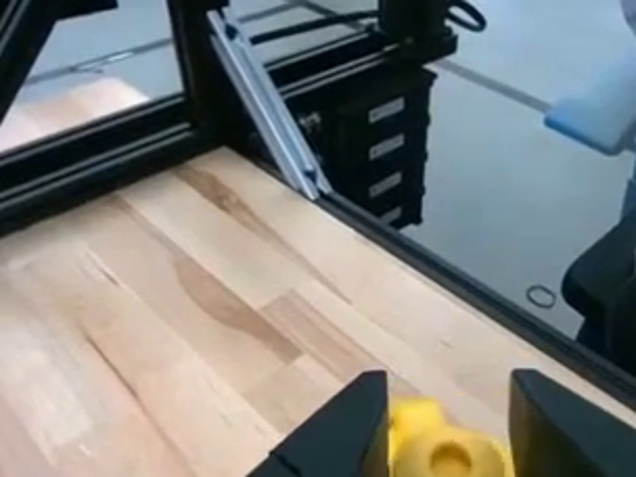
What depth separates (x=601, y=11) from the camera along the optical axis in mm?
3024

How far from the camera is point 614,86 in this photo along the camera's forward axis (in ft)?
2.488

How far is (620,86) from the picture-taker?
75.6 centimetres

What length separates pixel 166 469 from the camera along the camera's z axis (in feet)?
1.057

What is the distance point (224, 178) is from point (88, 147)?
0.108m

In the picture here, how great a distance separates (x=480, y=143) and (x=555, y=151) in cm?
24.4

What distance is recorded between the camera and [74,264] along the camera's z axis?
1.476ft

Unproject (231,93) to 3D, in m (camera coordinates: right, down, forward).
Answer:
(-0.064, -0.109, 0.530)

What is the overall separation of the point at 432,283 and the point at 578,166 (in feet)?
5.971

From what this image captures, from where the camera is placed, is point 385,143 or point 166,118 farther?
point 385,143

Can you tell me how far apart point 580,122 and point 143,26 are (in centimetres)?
229.4

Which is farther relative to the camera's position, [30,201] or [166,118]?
[166,118]

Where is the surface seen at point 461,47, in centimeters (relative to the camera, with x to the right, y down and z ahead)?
(58.4, -77.3, 273.8)

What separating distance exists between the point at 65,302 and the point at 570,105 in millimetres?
579

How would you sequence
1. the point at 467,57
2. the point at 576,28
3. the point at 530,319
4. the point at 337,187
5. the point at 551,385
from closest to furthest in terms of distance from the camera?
1. the point at 551,385
2. the point at 530,319
3. the point at 337,187
4. the point at 467,57
5. the point at 576,28

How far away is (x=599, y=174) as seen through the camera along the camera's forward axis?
2.024m

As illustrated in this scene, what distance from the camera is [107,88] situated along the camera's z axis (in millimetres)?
629

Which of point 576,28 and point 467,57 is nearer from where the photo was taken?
point 467,57

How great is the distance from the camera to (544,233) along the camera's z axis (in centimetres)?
180.9

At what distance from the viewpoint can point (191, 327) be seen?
0.398m

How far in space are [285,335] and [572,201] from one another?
171.6 centimetres

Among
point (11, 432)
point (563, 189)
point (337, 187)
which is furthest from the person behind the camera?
point (563, 189)

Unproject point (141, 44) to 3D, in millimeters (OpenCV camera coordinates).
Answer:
(-626, -692, 2558)
